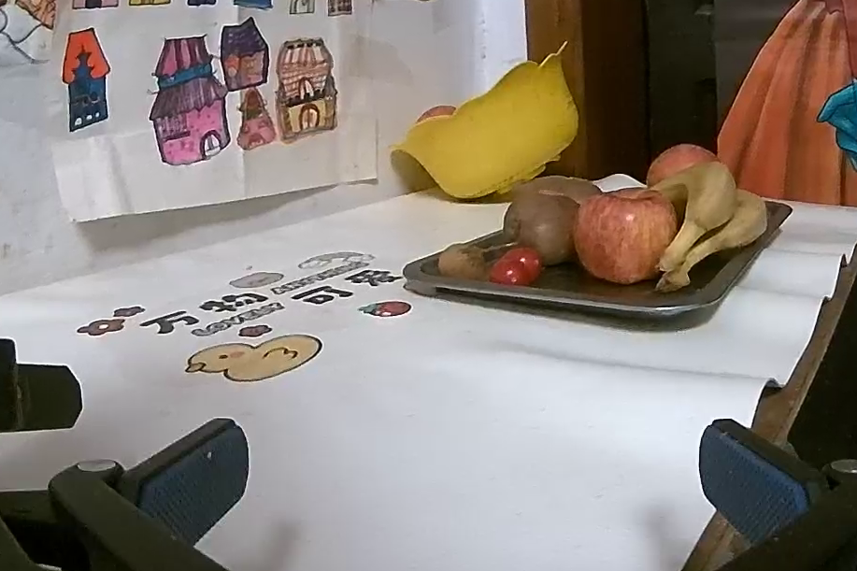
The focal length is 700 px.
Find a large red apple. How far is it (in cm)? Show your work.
Location: (623, 231)
Opposite edges: (574, 235), (674, 235)
Span in pixels = 674 - 574 = 100 px
Actual span ≈ 6.2 cm
Depth = focal length · actual span / span in pixels = 700 · 6.2 / 100 = 43.4 cm
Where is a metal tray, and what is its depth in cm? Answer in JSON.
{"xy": [660, 306], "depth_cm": 34.7}
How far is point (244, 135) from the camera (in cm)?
62.3
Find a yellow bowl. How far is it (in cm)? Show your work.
Location: (499, 142)
Opposite edges: (429, 176), (571, 96)
Span in pixels = √((571 - 429)² + (176 - 96)²) = 163 px
Actual span ≈ 17.0 cm
Depth = focal length · actual span / span in pixels = 700 · 17.0 / 163 = 73.0 cm
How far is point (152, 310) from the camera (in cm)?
42.4
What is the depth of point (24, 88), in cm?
44.4
